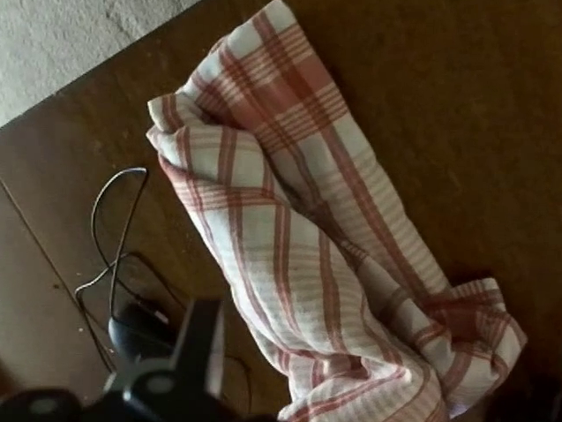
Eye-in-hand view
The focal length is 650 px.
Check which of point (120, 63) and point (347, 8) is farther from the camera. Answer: point (120, 63)
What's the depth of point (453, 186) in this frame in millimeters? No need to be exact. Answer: 382
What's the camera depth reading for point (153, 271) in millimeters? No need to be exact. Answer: 548
